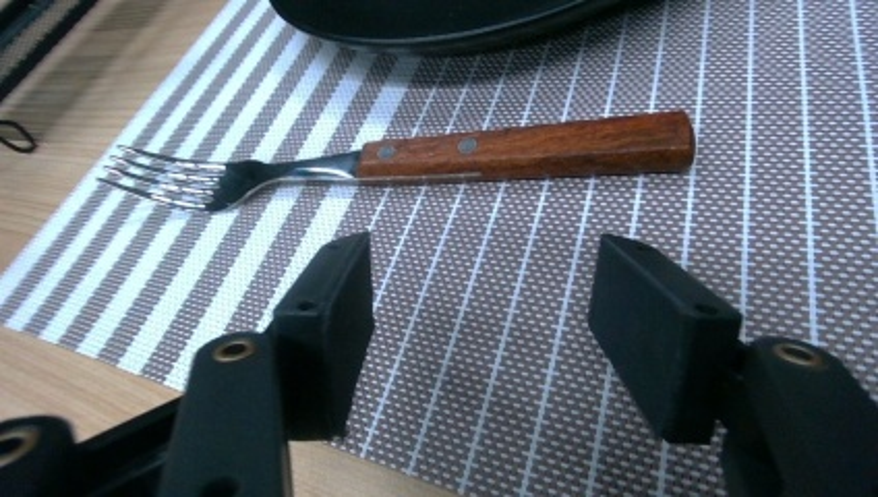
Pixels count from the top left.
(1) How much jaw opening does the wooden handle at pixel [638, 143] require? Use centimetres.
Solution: 1.4
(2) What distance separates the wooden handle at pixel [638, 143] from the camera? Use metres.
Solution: 0.119
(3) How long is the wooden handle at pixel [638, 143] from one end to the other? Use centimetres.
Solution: 9.8
